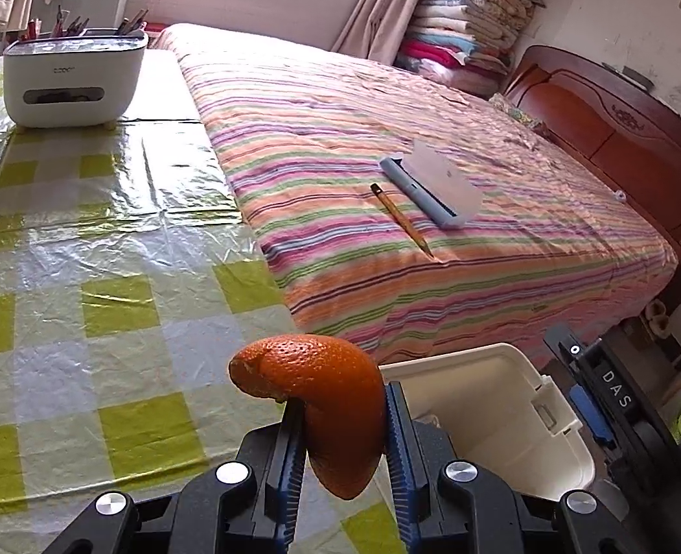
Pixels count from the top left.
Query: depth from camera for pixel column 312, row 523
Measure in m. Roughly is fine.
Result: 0.20 metres
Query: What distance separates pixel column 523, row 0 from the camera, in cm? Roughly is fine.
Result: 206 centimetres
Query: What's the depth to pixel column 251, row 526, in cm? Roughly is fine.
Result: 6 centimetres
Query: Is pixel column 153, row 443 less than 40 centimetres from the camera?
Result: yes
